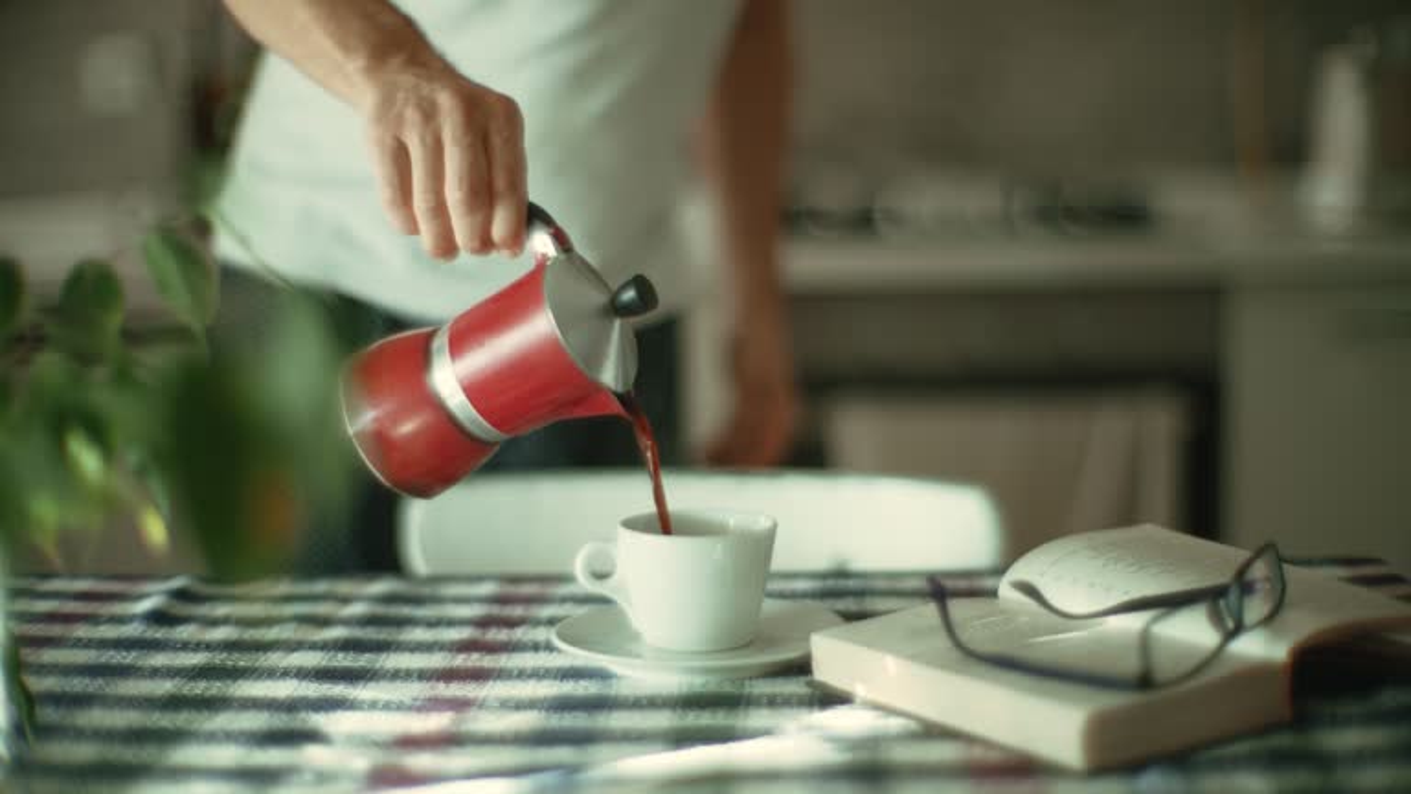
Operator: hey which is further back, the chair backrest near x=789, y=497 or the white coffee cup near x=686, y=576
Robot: the chair backrest
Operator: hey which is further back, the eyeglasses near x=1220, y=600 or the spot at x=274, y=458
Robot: the eyeglasses near x=1220, y=600
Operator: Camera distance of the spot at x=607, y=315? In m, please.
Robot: 1.083 m
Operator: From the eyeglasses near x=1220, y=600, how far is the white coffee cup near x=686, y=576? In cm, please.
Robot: 24.9 cm
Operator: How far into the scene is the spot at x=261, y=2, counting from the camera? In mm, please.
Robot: 1209 mm
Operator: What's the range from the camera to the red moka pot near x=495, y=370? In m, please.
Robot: 1.097 m
